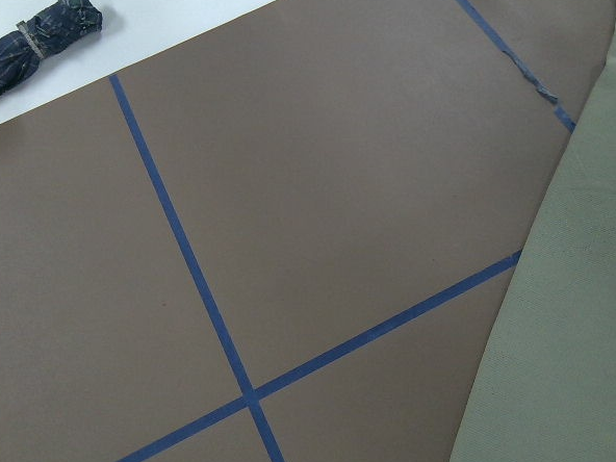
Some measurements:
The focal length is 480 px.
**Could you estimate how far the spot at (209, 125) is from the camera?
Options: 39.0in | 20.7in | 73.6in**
20.7in

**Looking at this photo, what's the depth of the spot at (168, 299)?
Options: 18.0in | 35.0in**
18.0in

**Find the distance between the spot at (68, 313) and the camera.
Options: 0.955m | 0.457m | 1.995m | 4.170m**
0.457m

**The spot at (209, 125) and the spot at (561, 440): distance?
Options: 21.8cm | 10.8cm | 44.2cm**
44.2cm

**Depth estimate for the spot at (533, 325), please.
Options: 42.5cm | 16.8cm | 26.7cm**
42.5cm

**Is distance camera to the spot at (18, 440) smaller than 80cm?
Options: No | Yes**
Yes

